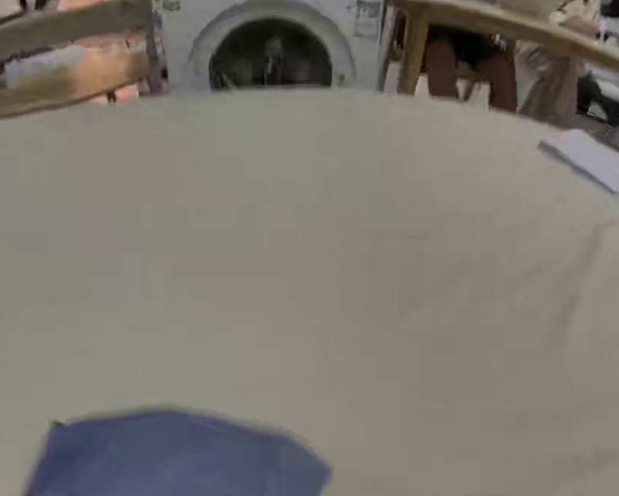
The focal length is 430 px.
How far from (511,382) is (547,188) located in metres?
0.36

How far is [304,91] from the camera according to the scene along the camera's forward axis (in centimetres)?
77.7

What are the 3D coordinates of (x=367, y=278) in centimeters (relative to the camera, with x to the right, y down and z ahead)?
(4.7, 2.4, 34.9)

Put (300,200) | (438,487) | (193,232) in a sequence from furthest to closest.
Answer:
1. (300,200)
2. (193,232)
3. (438,487)

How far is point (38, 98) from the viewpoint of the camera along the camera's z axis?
1300mm

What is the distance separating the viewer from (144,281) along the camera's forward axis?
1.082 ft

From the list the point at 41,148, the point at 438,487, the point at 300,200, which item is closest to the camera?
the point at 438,487

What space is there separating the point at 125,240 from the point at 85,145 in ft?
0.94

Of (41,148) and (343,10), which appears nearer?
(41,148)

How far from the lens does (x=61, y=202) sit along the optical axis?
0.43m

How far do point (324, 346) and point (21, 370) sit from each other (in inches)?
8.56

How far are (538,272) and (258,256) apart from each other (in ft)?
0.87

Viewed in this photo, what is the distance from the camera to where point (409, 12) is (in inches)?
43.71

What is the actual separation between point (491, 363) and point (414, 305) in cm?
7.4

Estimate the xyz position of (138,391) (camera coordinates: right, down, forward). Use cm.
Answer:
(-10.8, 8.8, 24.6)

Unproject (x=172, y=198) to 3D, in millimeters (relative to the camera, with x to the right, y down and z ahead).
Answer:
(-141, -55, 435)

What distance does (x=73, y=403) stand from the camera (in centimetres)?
23.3

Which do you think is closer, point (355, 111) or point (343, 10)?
point (355, 111)

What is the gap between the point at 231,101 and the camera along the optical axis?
2.348 ft

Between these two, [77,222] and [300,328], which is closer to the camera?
[300,328]

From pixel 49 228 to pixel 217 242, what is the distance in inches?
7.27

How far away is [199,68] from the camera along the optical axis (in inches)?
45.82

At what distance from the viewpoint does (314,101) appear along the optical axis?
0.72 metres
